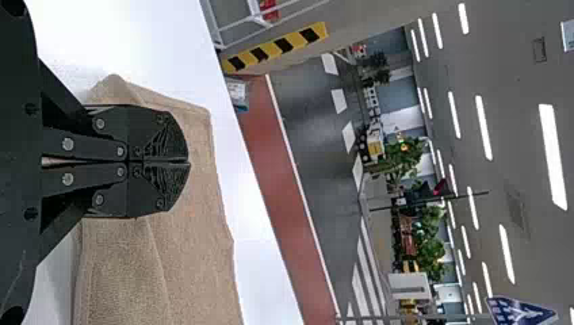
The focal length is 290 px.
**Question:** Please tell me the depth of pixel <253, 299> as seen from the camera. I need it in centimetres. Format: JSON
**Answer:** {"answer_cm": 45.3}

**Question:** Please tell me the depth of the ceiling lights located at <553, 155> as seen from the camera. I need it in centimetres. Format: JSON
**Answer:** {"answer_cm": 327.7}

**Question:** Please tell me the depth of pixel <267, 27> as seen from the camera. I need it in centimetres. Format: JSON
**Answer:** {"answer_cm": 194.4}

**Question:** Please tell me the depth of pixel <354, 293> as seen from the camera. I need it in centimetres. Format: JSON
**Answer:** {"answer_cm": 437.8}

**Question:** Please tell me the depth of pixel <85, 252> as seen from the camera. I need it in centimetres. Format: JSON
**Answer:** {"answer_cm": 22.5}

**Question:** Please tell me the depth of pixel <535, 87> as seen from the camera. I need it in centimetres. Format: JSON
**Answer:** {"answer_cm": 339.8}

